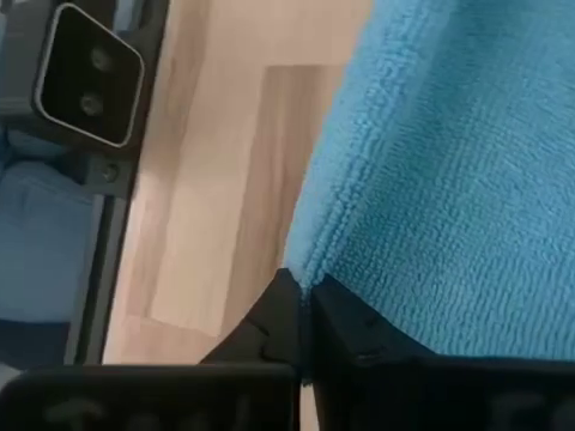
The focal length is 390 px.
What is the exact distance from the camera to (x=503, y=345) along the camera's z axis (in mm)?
118

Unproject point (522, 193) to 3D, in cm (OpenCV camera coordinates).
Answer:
(7.1, -0.7, 12.4)

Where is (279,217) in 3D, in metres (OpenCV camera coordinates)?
(-0.003, 0.001, 0.151)

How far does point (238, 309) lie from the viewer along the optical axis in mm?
149

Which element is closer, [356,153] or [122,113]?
[356,153]

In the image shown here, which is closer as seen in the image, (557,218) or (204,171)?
(557,218)

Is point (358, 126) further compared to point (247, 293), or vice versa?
point (247, 293)

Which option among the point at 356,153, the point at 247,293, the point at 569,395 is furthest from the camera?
the point at 247,293

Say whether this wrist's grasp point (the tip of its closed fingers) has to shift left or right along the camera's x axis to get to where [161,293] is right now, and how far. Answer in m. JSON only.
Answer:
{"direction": "left", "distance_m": 0.054}

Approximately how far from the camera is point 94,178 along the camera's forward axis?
0.172m

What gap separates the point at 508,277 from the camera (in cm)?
12.0

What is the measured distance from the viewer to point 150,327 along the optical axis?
159mm

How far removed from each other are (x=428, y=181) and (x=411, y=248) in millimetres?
22

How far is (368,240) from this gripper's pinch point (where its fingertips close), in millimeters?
29

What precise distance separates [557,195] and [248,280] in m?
0.104

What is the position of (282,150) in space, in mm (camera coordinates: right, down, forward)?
(-3, -26, 154)

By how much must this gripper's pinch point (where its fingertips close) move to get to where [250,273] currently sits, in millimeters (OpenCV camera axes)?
(-15, 4, 41)

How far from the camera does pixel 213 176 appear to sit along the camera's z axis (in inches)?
6.34

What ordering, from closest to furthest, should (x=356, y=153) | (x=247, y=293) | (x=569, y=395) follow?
(x=569, y=395) → (x=356, y=153) → (x=247, y=293)

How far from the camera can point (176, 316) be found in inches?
6.15

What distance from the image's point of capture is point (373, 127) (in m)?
0.109

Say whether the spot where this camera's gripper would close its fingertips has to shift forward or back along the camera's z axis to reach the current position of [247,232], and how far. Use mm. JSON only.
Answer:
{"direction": "forward", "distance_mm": 44}

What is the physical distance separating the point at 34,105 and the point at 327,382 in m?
0.122

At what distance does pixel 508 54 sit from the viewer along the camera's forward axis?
13.1cm

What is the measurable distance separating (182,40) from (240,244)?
9.9 cm

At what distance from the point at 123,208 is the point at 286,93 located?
88mm

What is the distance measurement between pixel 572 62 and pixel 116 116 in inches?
6.21
